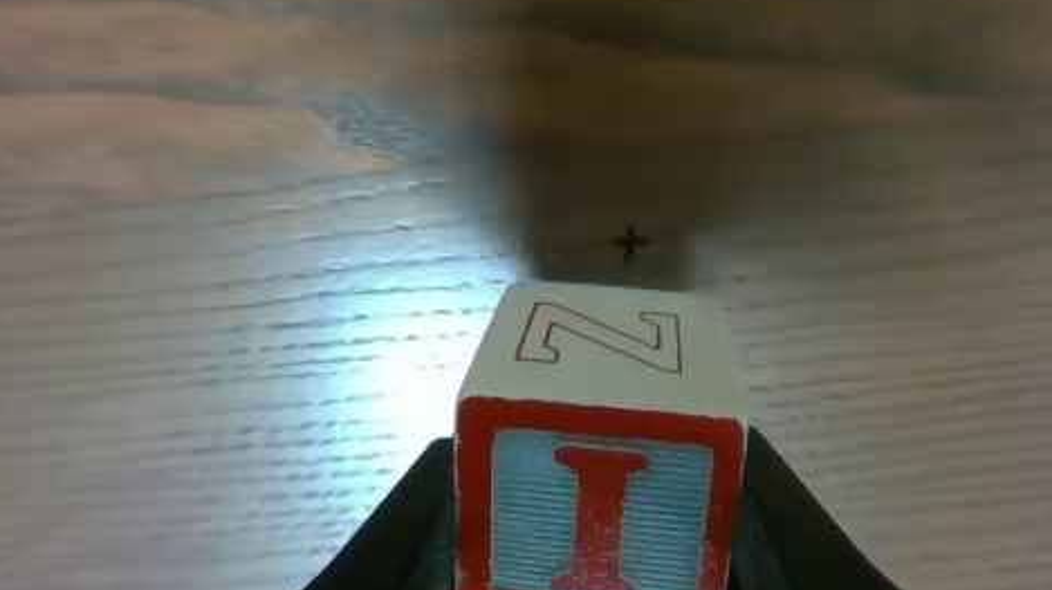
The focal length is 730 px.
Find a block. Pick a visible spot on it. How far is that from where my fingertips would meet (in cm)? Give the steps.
Where the fingertips would meet: pixel (579, 490), depth ≈ 9.5 cm
Block: pixel (600, 427), depth ≈ 7.3 cm
Forward = object depth − fingertip depth = 7.3 − 9.5 = -2.2 cm
Right of the fingertips ≈ 0.2 cm
Down from the fingertips ≈ -1.4 cm
Total distance = √(forward² + right² + down²) = √((-2.2)² + 0.2² + (-1.4)²) = 2.6 cm
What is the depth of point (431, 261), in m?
0.128
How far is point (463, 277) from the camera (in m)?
0.129
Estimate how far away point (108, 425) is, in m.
0.137
